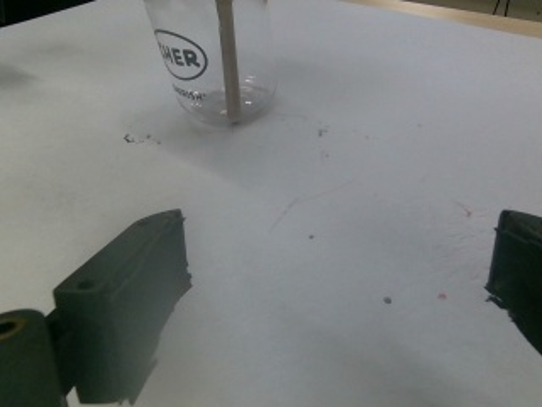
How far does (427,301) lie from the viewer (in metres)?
0.142

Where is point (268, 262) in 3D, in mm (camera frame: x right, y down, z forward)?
(-1, 26, 167)

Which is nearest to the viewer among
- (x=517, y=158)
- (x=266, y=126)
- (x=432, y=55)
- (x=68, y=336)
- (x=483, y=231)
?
(x=68, y=336)

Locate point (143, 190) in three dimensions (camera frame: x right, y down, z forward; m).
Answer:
(-0.072, -0.007, 0.216)

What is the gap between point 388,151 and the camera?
0.694 ft

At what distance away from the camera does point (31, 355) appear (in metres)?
0.057

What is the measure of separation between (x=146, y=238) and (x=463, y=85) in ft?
0.845

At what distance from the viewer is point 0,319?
0.065 metres

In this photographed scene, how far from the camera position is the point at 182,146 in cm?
24.3

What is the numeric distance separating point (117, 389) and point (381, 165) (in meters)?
0.172

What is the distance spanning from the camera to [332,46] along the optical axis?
1.077 ft

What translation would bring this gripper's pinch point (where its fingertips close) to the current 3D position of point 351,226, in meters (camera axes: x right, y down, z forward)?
(0.020, 0.005, 0.064)

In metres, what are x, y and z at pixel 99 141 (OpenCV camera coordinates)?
(-0.116, -0.042, 0.260)

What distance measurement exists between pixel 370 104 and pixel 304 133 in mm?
55

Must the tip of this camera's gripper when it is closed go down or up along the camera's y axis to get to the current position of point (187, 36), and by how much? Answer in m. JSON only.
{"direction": "up", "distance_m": 0.100}

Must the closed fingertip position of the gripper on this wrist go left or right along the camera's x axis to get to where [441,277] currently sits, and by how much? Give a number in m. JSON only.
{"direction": "right", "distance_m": 0.052}

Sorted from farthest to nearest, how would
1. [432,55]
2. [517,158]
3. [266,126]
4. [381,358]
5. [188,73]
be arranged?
[432,55]
[266,126]
[188,73]
[517,158]
[381,358]

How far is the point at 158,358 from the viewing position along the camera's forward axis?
0.142 metres

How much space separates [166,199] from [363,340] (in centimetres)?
12.8

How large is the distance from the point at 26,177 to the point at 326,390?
0.221 m

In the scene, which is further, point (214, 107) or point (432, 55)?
point (432, 55)

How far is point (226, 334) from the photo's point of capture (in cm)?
14.5

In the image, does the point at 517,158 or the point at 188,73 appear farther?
the point at 188,73

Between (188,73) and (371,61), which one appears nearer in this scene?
(188,73)

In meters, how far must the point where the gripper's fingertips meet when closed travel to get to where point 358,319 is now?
0.051

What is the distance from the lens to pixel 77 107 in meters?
0.301

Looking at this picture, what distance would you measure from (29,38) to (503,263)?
52.4 cm
